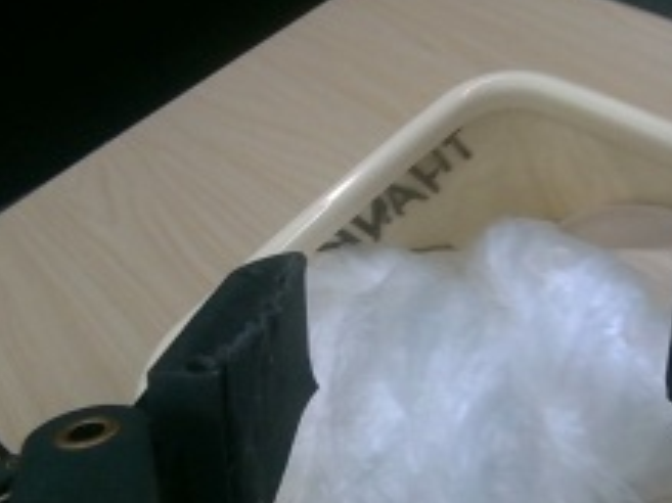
depth diff the spot at column 44, row 246 - the spot at column 544, row 102: 259mm.
the spot at column 581, row 99 camera depth: 193mm.
extra depth of the spot at column 105, row 259 over the spot at column 10, row 446: 67mm.
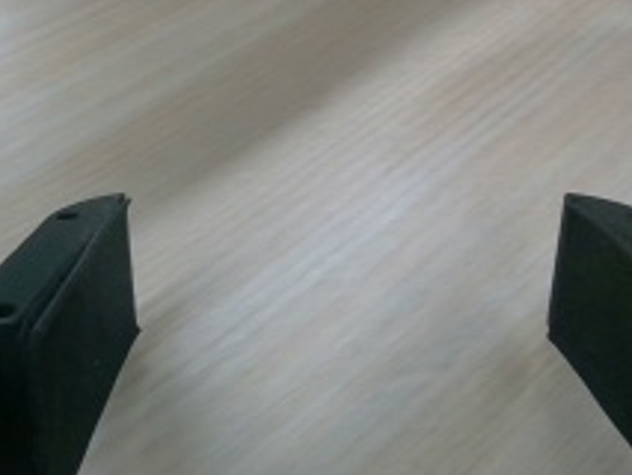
depth diff the spot at column 494, row 224 - the spot at column 13, row 277: 58mm.
the spot at column 434, row 233 camera depth: 127mm.
extra depth of the spot at column 265, row 114 over the spot at column 19, row 277: 67mm.
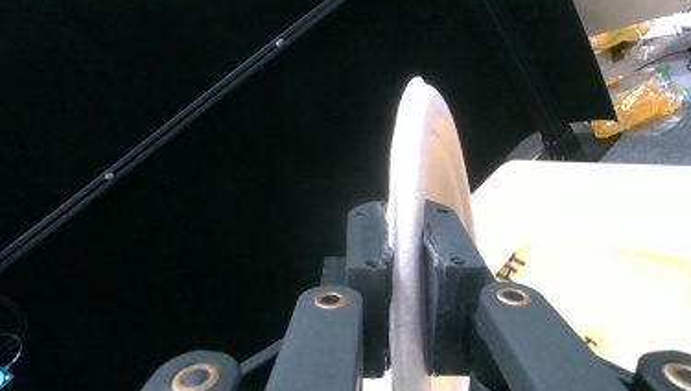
the spot at column 13, row 106 camera depth: 1044mm.
extra depth of the spot at column 258, row 316 over the spot at column 11, row 187: 275mm.
